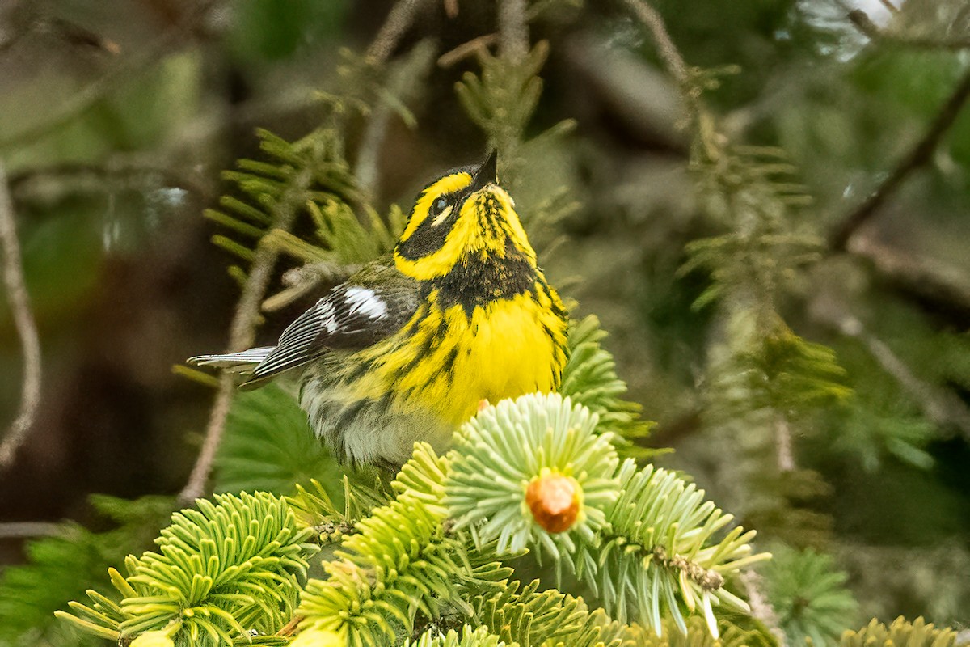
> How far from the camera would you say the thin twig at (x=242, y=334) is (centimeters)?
27.8 cm
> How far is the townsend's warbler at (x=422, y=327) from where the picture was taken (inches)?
10.7 in
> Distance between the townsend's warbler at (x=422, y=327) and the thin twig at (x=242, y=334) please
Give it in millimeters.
40 mm
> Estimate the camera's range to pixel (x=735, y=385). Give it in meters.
0.285 m
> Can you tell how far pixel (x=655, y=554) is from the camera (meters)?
0.193 m
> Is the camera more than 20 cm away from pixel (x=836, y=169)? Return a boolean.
true
